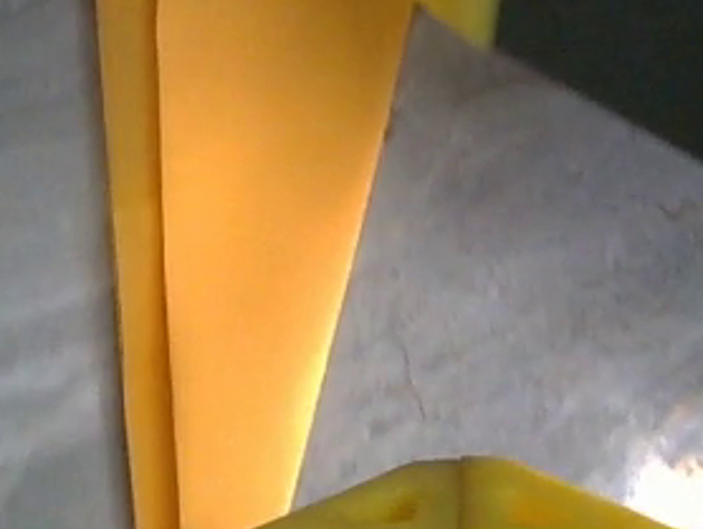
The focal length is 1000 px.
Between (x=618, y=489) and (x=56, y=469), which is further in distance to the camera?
(x=618, y=489)

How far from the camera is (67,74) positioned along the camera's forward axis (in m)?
0.12

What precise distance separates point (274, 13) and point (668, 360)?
0.416ft

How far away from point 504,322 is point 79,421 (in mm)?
79

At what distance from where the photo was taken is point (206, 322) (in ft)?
0.47

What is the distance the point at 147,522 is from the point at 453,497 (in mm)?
75

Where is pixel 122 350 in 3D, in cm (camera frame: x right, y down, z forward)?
(-3.0, 1.1, 13.8)

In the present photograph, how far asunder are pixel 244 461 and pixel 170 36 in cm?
6.3

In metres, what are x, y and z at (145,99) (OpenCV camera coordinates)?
(-0.027, -0.022, 0.131)

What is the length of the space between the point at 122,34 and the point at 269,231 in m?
0.04

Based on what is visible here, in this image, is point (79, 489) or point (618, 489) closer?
point (79, 489)

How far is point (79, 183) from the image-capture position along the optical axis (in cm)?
12.9

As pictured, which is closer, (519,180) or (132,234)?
(132,234)

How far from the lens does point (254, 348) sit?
0.15 m

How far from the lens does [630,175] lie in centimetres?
19.8

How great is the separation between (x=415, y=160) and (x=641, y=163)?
0.06 m

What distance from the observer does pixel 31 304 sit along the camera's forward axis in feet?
0.42

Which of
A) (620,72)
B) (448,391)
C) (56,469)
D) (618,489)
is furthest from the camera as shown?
(618,489)

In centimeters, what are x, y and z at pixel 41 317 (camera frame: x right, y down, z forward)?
(-3.9, 0.6, 13.0)

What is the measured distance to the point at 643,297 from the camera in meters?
0.21

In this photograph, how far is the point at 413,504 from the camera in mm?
83

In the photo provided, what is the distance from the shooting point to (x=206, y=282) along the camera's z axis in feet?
0.47

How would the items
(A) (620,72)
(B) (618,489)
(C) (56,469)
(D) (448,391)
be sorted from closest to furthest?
(A) (620,72), (C) (56,469), (D) (448,391), (B) (618,489)
